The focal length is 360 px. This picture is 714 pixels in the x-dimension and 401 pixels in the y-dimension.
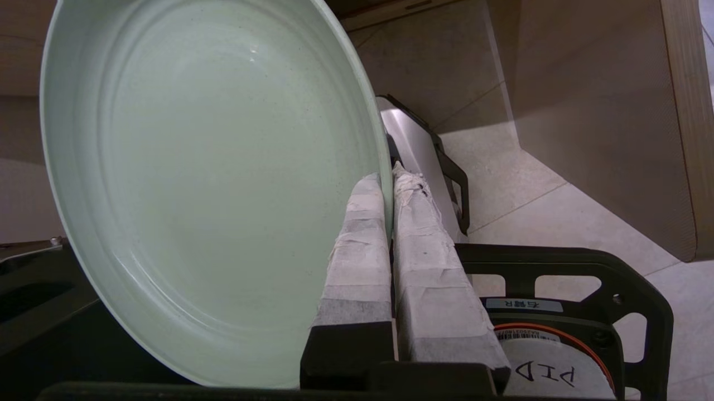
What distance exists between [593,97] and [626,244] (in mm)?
891

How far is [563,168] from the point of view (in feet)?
1.636

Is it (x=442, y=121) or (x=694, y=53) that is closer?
(x=694, y=53)

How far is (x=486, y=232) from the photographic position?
1.120m

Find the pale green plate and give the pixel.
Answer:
(212,184)

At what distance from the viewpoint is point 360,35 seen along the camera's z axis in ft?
3.616

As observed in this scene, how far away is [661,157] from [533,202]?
89.3 centimetres

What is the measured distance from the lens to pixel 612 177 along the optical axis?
313 mm

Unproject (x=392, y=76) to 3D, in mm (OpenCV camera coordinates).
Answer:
(102, -378, 1100)

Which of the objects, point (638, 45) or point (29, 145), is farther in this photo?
point (29, 145)

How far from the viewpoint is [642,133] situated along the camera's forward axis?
237mm

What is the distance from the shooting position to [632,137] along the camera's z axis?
0.253m

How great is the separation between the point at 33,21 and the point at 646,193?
84.4 cm

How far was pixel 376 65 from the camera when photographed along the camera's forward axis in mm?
1106

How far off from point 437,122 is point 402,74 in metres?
0.181

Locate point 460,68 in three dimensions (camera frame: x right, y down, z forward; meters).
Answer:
(0.289, -0.379, 1.032)

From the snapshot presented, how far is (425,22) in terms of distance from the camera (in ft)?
3.392
